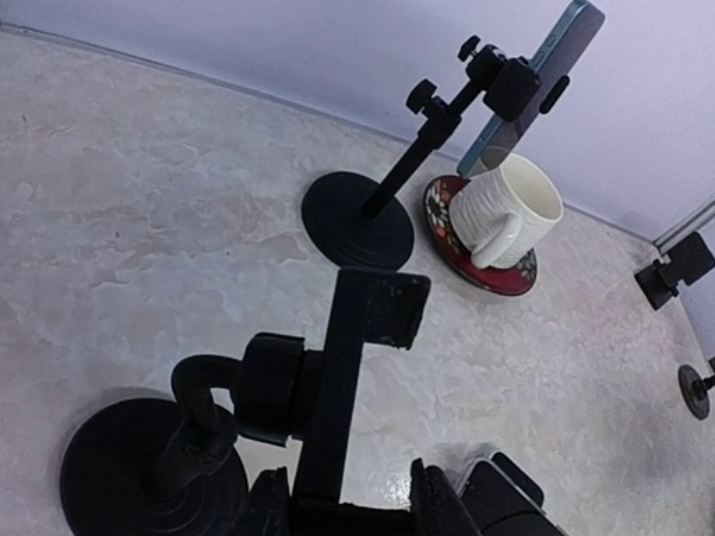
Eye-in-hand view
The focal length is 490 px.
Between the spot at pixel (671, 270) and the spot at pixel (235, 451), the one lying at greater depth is the spot at pixel (671, 270).
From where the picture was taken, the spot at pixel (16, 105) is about 13.3 inches away.
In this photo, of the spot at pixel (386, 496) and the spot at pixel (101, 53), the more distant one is the spot at pixel (101, 53).
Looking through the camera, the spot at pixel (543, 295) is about 21.9 inches away.
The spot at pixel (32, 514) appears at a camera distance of 8.2 inches.
